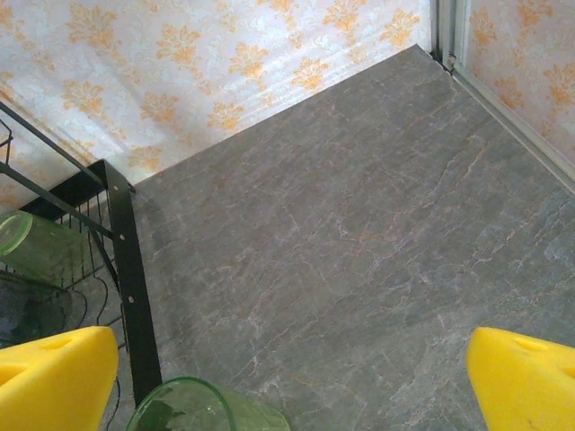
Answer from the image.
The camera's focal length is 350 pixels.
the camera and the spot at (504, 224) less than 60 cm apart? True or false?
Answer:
true
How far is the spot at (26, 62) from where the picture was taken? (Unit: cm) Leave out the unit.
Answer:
40.4
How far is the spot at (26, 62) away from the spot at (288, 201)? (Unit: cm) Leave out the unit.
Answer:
34.8
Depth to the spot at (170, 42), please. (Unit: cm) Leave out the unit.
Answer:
43.1
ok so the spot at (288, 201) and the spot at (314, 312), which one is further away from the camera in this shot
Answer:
spot at (288, 201)
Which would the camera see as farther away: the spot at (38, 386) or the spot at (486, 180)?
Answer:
spot at (486, 180)
